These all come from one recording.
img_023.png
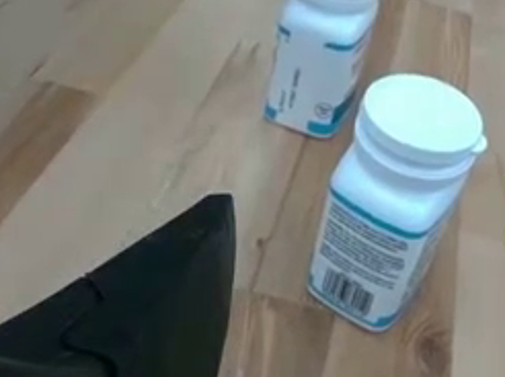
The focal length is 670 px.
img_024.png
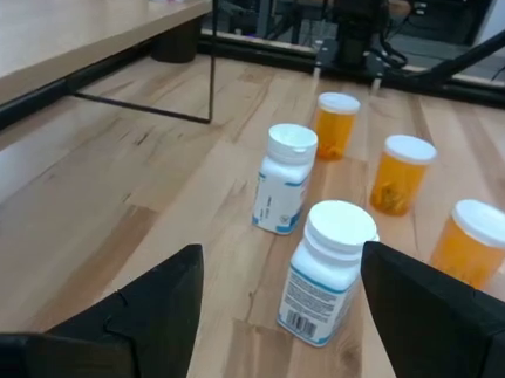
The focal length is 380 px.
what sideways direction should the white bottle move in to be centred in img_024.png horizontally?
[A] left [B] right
[A]

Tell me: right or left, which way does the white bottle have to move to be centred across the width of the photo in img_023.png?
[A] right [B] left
[B]

